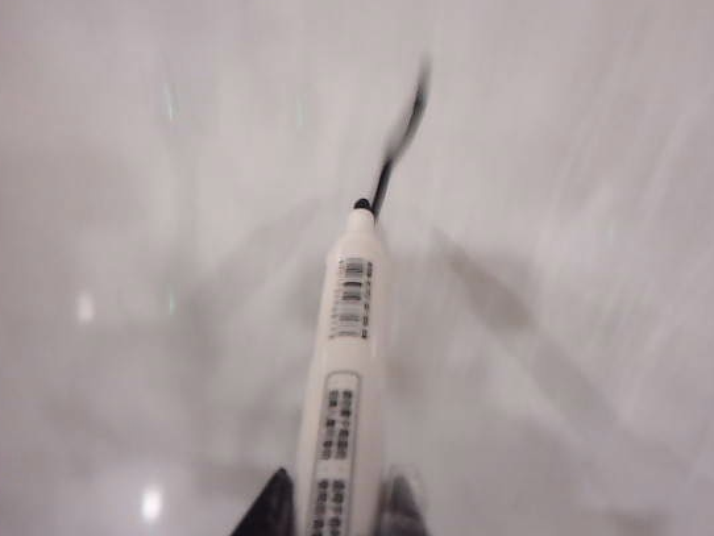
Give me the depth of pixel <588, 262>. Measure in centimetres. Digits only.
18.0

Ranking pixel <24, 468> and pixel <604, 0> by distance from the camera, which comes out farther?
pixel <24, 468>

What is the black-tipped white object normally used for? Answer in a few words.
Writing or drawing

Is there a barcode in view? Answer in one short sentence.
Yes, there is a barcode in view.

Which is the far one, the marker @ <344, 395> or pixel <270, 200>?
pixel <270, 200>

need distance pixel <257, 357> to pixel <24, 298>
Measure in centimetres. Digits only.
9.7

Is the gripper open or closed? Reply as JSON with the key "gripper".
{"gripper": "closed"}

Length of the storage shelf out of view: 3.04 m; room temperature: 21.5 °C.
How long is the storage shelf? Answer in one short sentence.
The storage shelf is 3.04 m long.

